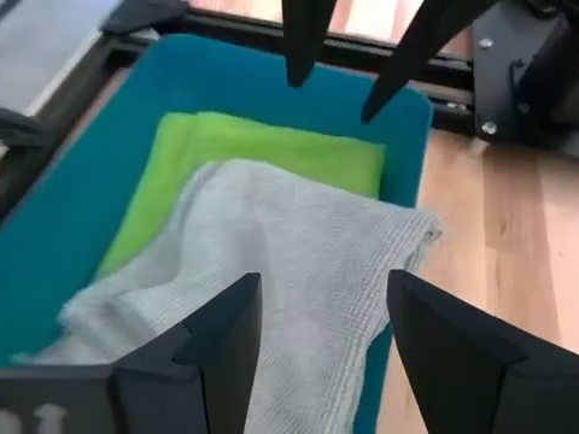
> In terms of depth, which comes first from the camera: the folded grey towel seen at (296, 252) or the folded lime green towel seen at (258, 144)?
the folded grey towel
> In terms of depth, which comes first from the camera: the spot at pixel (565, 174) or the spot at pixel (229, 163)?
the spot at pixel (229, 163)
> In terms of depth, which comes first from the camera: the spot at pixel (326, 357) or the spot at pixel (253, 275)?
the spot at pixel (253, 275)
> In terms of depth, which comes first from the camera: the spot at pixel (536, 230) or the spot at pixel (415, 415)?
the spot at pixel (415, 415)
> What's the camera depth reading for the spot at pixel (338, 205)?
around 204 mm
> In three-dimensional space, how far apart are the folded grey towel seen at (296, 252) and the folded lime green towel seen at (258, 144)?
around 109 mm
